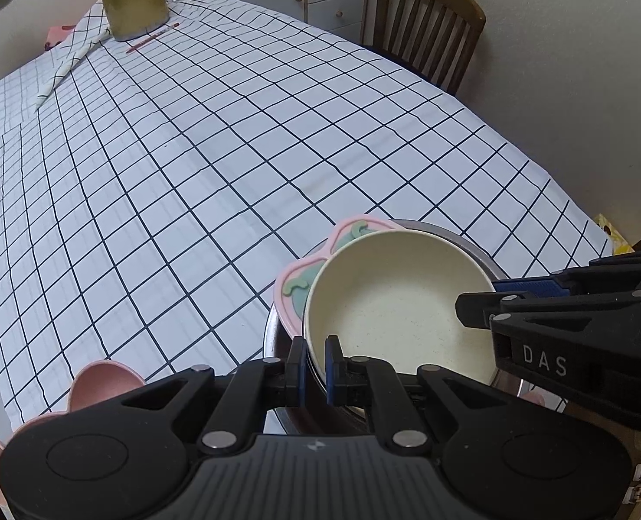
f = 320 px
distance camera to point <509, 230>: 305 mm
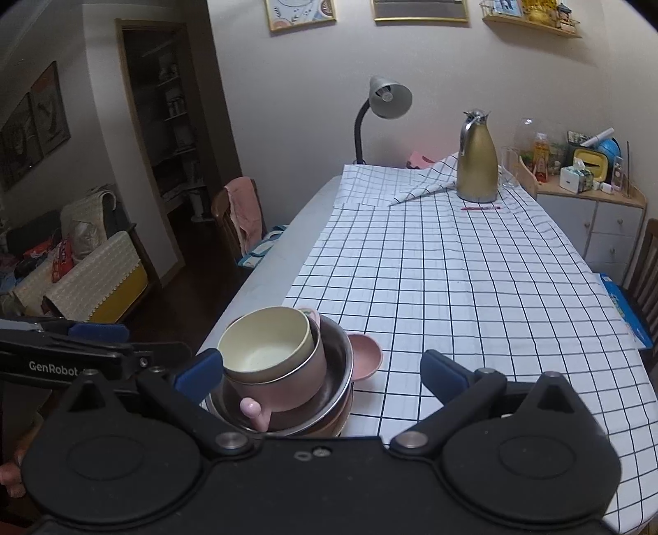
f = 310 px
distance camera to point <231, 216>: 1303 mm
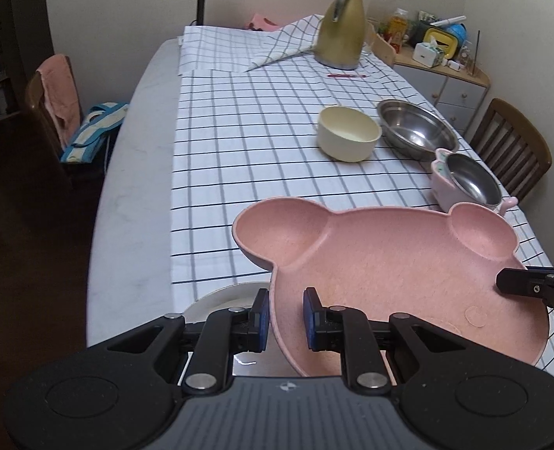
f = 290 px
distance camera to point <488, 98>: 1021 mm
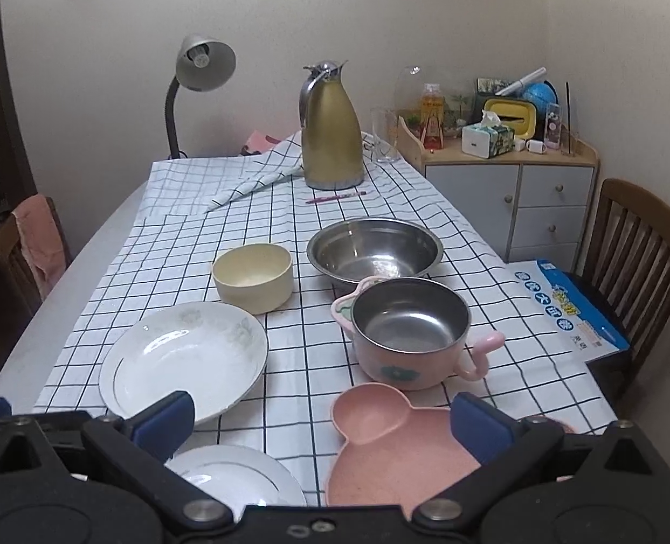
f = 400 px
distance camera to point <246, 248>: 579 mm
